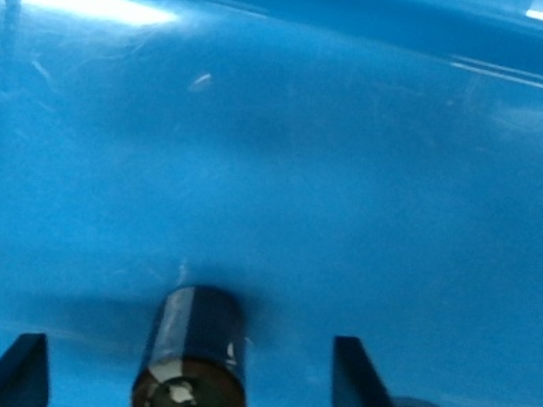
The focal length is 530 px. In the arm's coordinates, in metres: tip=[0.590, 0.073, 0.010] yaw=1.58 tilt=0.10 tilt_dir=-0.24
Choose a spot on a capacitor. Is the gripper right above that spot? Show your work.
Capacitor: at (191, 377)
Going straight down, the gripper lands at: (189, 371)
Offset right in the image ≈ 0.003 m
Offset up in the image ≈ 0.014 m
Image right, in the arm's axes = (cos(yaw), sin(yaw)) = (cos(1.58), sin(1.58)) = (-0.009, 1.000)
Image up, in the arm's axes = (-sin(yaw), cos(yaw)) = (-1.000, -0.009)
Move = offset right × image right + offset up × image up = 0.003 × (-0.009, 1.000) + 0.014 × (-1.000, -0.009) = (-0.014, 0.003) m
New position = tip + move = (0.590, 0.073) + (-0.014, 0.003) = (0.576, 0.076) m
Distance to move = √((-0.014)² + 0.003²) = 0.014 m
Lined up (within 0.02 m)? 0.014 < 0.02, so yes
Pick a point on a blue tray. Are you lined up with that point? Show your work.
Blue tray: at (233, 81)
Going straight down, the gripper lands at: (189, 371)
Offset right in the image ≈ 0.015 m
Offset up in the image ≈ 0.088 m
Image right, in the arm's axes = (cos(yaw), sin(yaw)) = (cos(1.58), sin(1.58)) = (-0.009, 1.000)
Image up, in the arm's axes = (-sin(yaw), cos(yaw)) = (-1.000, -0.009)
Move = offset right × image right + offset up × image up = 0.015 × (-0.009, 1.000) + 0.088 × (-1.000, -0.009) = (-0.088, 0.014) m
New position = tip + move = (0.590, 0.073) + (-0.088, 0.014) = (0.502, 0.087) m
Distance to move = √((-0.088)² + 0.014²) = 0.089 m
Lined up (within 0.02 m)? 0.089 ≥ 0.02, so no
